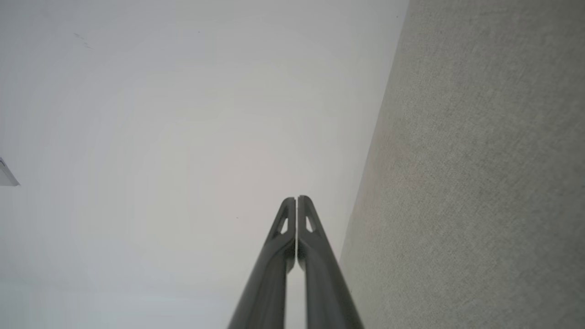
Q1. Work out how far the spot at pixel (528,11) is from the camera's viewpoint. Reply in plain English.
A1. I'd say 12.3 centimetres.

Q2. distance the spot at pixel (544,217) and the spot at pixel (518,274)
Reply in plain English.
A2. roughly 4.1 centimetres

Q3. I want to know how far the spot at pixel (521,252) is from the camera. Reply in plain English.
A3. Roughly 12.9 centimetres from the viewpoint.

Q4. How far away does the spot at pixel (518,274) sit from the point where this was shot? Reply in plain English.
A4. Close to 13.1 centimetres.

